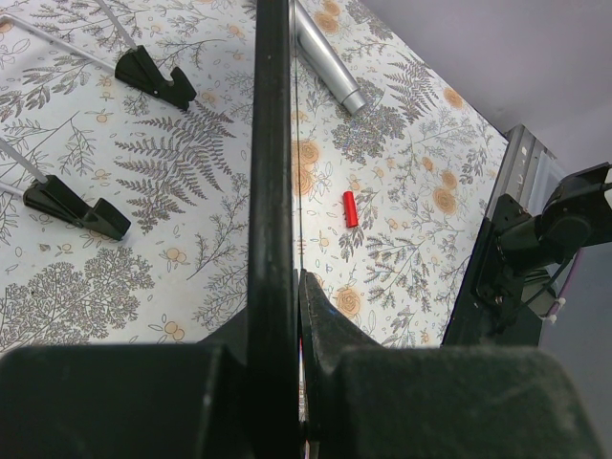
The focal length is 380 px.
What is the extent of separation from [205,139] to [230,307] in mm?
167

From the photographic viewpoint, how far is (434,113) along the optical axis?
563 millimetres

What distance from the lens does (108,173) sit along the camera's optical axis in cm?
31.4

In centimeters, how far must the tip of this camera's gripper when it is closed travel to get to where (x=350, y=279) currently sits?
23.8

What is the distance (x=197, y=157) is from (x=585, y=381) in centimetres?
54.8

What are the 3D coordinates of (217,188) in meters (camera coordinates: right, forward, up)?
(-0.076, 0.353, 0.041)

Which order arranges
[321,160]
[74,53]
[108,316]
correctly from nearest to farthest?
[108,316] → [74,53] → [321,160]

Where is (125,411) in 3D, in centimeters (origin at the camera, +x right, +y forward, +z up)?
(-1.4, 3.0, -1.5)

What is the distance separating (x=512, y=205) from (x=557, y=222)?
149 mm

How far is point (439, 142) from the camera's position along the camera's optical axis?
1.769ft

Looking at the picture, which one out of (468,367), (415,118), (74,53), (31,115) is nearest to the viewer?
(468,367)

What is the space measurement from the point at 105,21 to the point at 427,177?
1.343 ft

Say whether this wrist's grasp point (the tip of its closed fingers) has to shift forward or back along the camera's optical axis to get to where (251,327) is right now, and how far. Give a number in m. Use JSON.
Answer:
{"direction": "back", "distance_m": 0.084}

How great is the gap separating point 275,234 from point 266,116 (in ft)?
0.082

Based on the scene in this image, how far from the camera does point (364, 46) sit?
1.806ft

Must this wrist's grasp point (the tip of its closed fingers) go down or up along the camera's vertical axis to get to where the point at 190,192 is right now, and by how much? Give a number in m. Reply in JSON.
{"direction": "up", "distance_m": 0.054}

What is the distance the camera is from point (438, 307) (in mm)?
417

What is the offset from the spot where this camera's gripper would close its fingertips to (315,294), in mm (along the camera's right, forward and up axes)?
(6, -34, -1)

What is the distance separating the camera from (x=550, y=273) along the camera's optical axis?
522mm

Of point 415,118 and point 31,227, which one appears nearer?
point 31,227

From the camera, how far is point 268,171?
70 millimetres

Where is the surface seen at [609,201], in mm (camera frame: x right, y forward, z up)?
(312, 371, 32)

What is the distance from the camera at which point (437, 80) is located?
60.4cm

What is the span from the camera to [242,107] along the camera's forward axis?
0.404 meters

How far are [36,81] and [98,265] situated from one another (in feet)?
0.568

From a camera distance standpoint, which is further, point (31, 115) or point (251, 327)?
point (31, 115)

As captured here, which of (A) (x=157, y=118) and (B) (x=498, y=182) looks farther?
(B) (x=498, y=182)
